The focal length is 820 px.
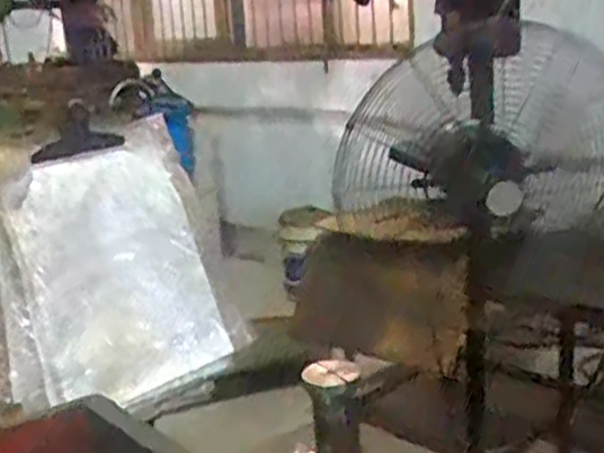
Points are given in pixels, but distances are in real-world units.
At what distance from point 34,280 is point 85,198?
0.367ft

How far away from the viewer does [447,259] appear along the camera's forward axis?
1.892 meters

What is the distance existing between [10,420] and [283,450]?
38.1 centimetres

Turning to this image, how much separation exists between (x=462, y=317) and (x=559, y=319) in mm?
353

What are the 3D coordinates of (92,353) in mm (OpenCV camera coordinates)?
(-222, 135, 868)

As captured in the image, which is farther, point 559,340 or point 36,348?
point 559,340

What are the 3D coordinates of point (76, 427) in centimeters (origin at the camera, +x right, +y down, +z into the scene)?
(-21.7, 19.4, 78.8)

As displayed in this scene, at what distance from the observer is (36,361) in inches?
33.08

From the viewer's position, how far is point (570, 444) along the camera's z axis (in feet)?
8.086

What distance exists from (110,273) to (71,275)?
0.153ft

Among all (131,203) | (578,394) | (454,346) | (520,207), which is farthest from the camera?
(578,394)

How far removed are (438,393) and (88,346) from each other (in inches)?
52.91

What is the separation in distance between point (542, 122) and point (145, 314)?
1.225 metres

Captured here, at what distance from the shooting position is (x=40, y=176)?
88.1cm

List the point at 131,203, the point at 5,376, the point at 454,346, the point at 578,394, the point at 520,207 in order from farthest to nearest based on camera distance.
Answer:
the point at 578,394 > the point at 454,346 > the point at 520,207 > the point at 131,203 > the point at 5,376

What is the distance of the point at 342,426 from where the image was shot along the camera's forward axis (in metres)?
0.966

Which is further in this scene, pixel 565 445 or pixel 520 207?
pixel 565 445

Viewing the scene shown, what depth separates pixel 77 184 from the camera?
2.963ft

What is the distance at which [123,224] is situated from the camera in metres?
0.916

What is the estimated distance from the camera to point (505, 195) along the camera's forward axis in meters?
1.466

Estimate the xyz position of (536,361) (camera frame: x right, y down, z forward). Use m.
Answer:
(0.654, 0.375, 2.266)

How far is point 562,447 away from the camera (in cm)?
247.1

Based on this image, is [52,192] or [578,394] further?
[578,394]
